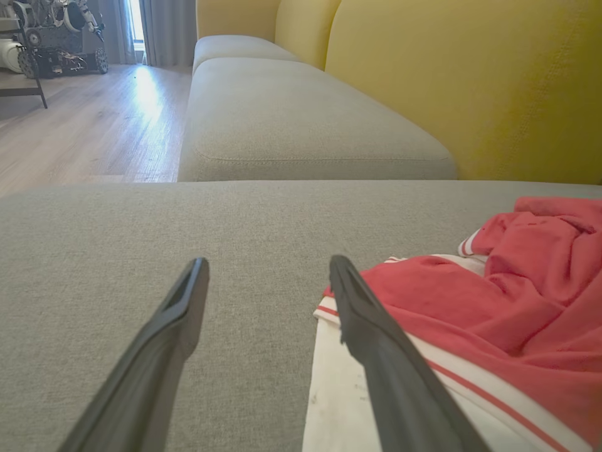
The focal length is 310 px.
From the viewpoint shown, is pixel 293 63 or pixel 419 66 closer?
pixel 419 66

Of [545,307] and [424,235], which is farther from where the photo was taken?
[424,235]

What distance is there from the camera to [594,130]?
61.2 cm

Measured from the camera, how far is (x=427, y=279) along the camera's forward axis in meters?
0.213

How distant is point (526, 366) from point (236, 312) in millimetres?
162

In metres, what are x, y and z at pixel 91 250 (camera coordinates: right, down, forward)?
(-0.177, 0.021, 0.238)

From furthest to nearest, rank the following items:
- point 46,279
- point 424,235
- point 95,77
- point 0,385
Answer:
point 95,77 > point 424,235 > point 46,279 > point 0,385

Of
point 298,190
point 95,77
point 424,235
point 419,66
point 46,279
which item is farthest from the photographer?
point 95,77

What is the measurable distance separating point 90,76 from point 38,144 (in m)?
1.571

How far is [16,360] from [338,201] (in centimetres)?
30.6

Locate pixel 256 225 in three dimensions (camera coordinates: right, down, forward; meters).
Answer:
(-0.043, -0.001, 0.291)

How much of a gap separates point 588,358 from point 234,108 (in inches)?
26.71

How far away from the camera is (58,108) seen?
1.688m

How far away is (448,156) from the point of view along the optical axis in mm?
678

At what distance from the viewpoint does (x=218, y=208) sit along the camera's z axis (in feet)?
1.030

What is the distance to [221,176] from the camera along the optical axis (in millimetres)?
526

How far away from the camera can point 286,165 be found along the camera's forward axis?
551 millimetres

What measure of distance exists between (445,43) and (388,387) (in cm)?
88.4

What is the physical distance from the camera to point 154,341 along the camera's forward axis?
0.068m

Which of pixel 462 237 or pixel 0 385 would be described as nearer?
pixel 0 385

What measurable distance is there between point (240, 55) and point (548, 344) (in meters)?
1.658

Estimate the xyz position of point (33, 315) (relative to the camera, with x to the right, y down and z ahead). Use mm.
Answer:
(-179, 60, 181)

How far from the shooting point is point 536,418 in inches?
5.83
